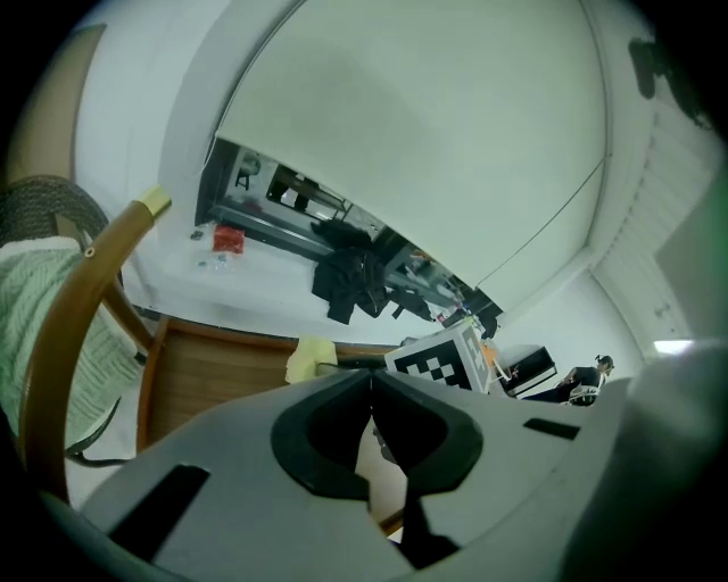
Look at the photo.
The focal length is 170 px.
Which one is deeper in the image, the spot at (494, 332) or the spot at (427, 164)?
The spot at (494, 332).

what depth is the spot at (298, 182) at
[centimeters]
~128.1cm.

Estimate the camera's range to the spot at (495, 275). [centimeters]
~125.5cm.

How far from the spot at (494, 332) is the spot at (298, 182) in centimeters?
~301.3cm.

